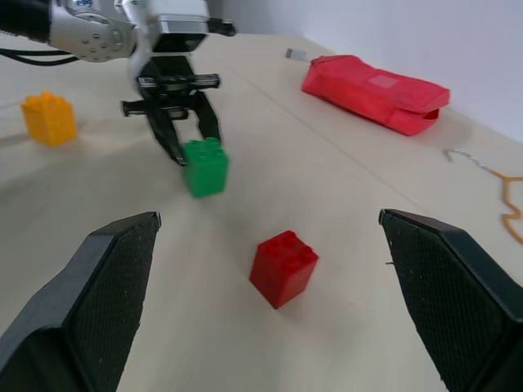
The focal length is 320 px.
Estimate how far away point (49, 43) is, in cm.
28.7
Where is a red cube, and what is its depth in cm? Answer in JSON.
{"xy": [283, 265], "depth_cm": 20.6}
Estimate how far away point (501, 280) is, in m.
0.062
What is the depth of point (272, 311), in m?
0.223
